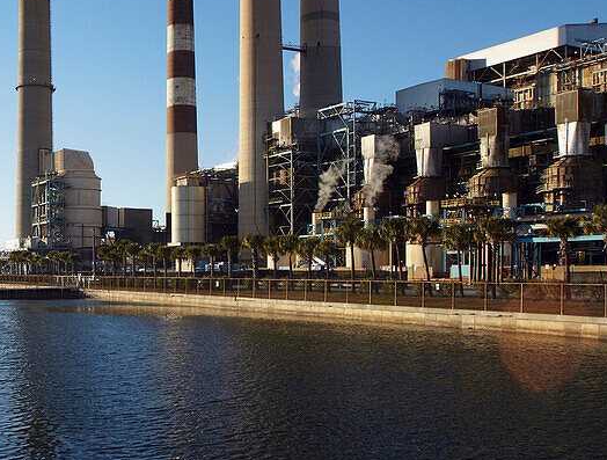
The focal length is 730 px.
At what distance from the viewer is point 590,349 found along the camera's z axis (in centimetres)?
3806

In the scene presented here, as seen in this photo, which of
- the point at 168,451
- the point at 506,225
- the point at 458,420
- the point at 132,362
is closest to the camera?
the point at 168,451

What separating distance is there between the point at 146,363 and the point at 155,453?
58.5ft

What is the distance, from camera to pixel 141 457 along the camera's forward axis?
62.8ft

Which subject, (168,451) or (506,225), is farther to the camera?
(506,225)

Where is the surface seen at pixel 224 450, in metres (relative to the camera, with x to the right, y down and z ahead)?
(-2.23, 6.03, 19.96)

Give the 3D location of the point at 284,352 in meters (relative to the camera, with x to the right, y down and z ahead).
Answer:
(-1.17, 6.66, 39.79)

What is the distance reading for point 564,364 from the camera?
34009 mm

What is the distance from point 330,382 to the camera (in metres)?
30.3

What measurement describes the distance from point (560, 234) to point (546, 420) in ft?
122

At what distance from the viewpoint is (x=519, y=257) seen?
83271mm

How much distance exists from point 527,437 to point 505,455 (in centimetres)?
225

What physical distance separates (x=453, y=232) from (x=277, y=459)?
159ft

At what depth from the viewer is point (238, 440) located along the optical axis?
2105 centimetres

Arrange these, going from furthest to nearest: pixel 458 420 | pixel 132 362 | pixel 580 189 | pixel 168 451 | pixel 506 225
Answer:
1. pixel 580 189
2. pixel 506 225
3. pixel 132 362
4. pixel 458 420
5. pixel 168 451

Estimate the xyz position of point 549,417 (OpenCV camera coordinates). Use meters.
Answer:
(7.52, 5.81, 23.82)

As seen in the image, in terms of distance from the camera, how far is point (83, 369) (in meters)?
35.3

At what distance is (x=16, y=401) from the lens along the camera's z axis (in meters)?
26.9

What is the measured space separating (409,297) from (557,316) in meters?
16.6

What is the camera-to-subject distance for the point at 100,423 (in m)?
23.3

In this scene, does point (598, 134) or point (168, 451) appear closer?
point (168, 451)

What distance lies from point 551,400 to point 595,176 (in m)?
57.5

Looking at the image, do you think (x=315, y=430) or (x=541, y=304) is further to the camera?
(x=541, y=304)
